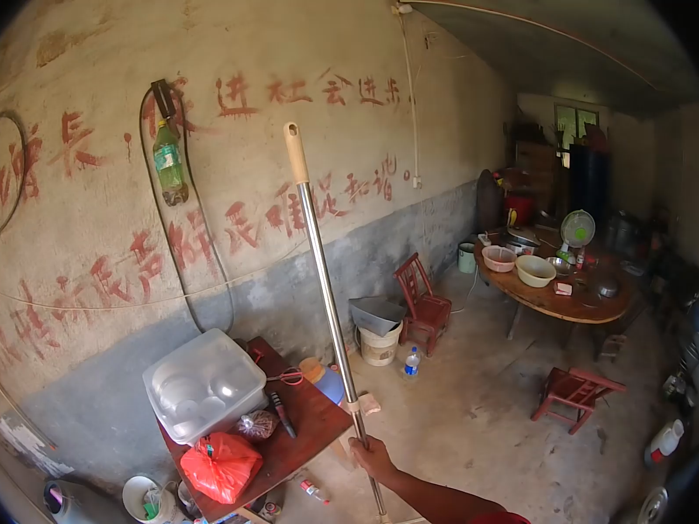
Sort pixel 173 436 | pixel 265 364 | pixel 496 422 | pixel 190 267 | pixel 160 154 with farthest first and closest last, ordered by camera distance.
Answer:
pixel 496 422 → pixel 265 364 → pixel 190 267 → pixel 160 154 → pixel 173 436

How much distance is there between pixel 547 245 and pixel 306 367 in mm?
1984

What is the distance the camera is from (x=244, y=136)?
39.44 inches

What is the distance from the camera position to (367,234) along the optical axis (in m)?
1.749

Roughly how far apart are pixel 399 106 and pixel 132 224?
68.03 inches

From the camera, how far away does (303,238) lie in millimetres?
1355

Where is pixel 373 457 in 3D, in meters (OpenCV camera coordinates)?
(0.051, 0.381, 0.423)

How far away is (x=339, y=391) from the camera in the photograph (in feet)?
4.243

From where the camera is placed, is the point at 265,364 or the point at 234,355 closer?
the point at 234,355

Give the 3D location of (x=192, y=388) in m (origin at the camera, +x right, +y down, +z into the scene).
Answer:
(-0.571, 0.464, 0.779)

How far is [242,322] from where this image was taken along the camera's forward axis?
3.998 ft

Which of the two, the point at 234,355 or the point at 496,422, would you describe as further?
the point at 496,422

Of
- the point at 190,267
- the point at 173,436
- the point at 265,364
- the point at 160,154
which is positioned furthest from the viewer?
the point at 265,364

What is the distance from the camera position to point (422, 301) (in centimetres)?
200.8

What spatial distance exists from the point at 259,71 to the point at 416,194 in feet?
4.867

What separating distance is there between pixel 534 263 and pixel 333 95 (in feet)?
5.574

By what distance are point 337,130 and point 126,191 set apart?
1094mm

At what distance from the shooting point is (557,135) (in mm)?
3659

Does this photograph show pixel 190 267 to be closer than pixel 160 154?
No

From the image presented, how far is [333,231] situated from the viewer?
149.6cm

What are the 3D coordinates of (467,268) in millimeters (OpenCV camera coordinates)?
(1365, 64, 2893)

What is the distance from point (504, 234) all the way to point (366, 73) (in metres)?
1.524

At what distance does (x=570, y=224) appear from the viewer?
1.544 m
